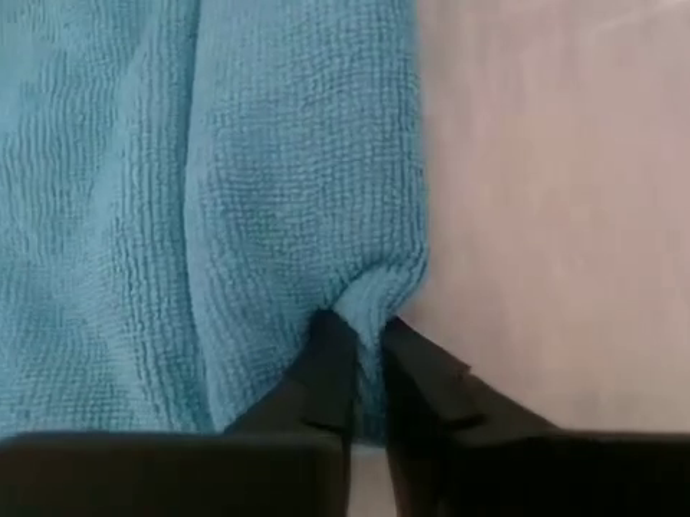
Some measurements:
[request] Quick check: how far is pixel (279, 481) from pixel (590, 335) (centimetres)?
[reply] 9.3 cm
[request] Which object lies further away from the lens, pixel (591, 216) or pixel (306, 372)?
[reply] Pixel (591, 216)
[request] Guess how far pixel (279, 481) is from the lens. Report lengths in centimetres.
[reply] 3.5 cm
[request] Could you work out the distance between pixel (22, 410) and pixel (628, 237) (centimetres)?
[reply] 15.1 cm
